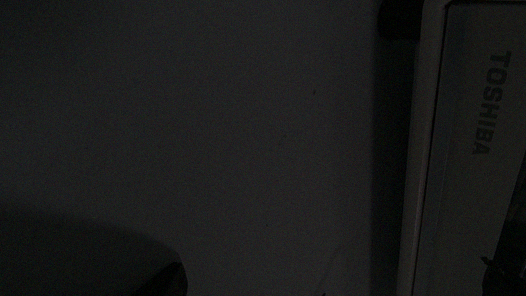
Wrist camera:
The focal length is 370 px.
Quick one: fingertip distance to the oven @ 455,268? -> approx. 4 in
